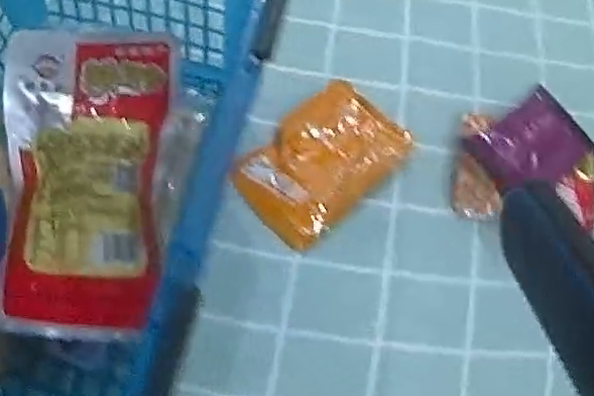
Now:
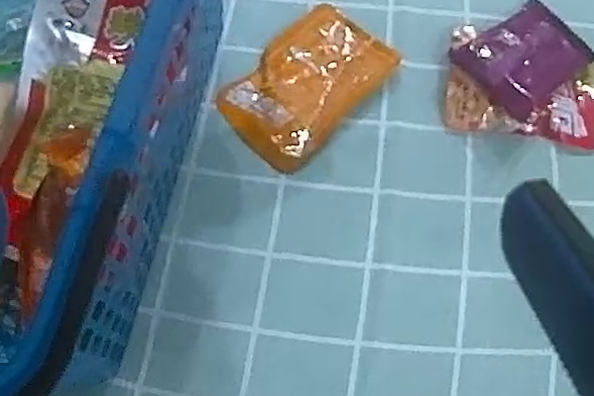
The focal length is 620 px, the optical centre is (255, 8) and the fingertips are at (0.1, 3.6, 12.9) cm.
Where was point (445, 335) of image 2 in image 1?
out of view
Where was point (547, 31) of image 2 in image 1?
[552, 122]
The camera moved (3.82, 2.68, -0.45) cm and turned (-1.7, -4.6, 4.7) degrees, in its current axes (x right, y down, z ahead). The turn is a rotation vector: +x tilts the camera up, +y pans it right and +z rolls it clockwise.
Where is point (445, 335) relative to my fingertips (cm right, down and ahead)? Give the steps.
Same point in image 1: out of view, so can't triangulate
Depth by eye ≈ 22.6 cm
Right of the camera ≈ 8.0 cm
Down from the camera ≈ 13.7 cm
Offset = (right, down, depth) - fingertips = (8.0, 13.7, 22.6) - (0.1, 3.6, 12.9) = (7.9, 10.1, 9.7) cm
Between the fingers? no
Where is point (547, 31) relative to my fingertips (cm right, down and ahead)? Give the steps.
Same point in image 1: (552, 122)
Lens distortion: too large to triangulate
Depth by eye ≈ 29.8 cm
Right of the camera ≈ 15.2 cm
Down from the camera ≈ 1.2 cm
Offset = (right, down, depth) - fingertips = (15.2, 1.2, 29.8) - (0.1, 3.6, 12.9) = (15.1, -2.4, 16.9) cm
Between the fingers? no
